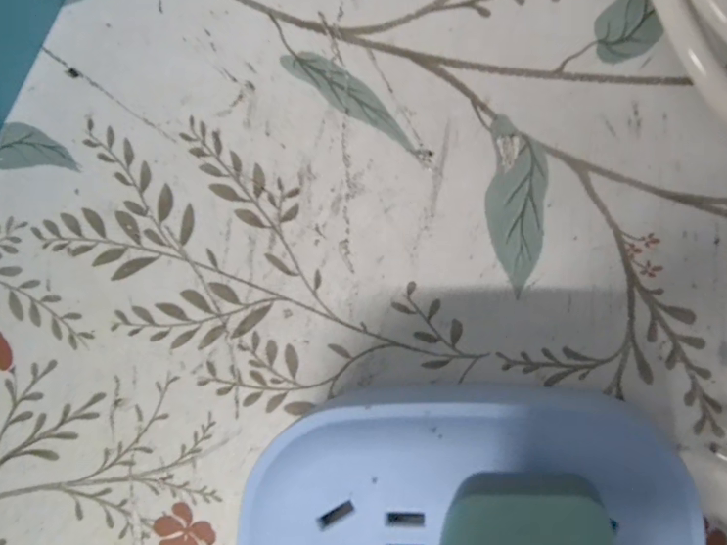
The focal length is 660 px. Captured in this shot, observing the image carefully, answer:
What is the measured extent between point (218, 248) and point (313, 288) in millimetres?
26

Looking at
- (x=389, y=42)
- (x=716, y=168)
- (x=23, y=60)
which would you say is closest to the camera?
(x=716, y=168)

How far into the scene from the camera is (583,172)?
154 millimetres

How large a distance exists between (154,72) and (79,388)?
7.7cm

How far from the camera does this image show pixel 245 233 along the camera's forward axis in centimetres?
17.7

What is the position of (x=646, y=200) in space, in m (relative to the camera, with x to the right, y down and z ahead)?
(0.068, -0.017, 0.149)

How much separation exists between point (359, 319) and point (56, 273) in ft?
0.25

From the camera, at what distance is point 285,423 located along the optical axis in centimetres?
17.4

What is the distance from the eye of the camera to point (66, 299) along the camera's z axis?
0.19 metres

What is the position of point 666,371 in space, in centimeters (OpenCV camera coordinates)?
(7.3, 2.2, 14.7)

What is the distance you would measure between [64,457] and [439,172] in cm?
11.7

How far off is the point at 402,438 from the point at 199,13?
0.11 meters

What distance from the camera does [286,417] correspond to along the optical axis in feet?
0.57

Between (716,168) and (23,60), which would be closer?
(716,168)

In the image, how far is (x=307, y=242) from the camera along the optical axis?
17.3cm

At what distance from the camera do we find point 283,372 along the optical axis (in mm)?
174

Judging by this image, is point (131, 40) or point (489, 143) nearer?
point (489, 143)

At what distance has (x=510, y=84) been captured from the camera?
0.521 ft

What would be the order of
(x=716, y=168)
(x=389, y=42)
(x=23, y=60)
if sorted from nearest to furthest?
(x=716, y=168) → (x=389, y=42) → (x=23, y=60)

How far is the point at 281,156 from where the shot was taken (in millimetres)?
175

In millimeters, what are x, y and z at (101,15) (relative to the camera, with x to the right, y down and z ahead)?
(-62, -60, 187)

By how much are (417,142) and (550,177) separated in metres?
0.03
